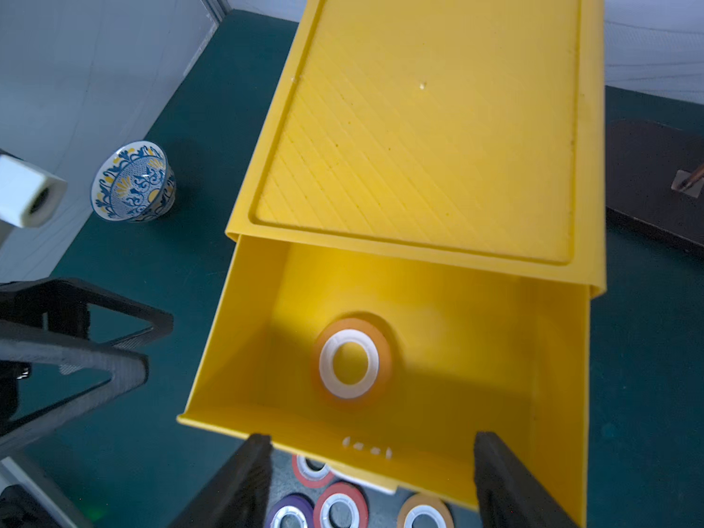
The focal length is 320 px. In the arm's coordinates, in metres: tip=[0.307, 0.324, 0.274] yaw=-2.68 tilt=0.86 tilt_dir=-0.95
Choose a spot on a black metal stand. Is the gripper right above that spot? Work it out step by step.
Black metal stand: pixel (695, 195)
Going straight down, the gripper lands at: (407, 427)
Gap right in the image ≈ 0.313 m
Gap up in the image ≈ 0.214 m
Image right, in the arm's axes = (cos(yaw), sin(yaw)) = (cos(-2.68), sin(-2.68)) = (-0.895, -0.445)
Image up, in the arm's axes = (-sin(yaw), cos(yaw)) = (0.445, -0.895)
Move = gap right · image right + gap up · image up = 0.313 · (-0.895, -0.445) + 0.214 · (0.445, -0.895) = (-0.185, -0.331) m
New position = tip + move = (0.307, 0.324) + (-0.185, -0.331) = (0.122, -0.007) m
Length of the move = √((-0.185)² + (-0.331)²) = 0.379 m
Lined up (within 0.02 m)? 0.379 ≥ 0.02, so no
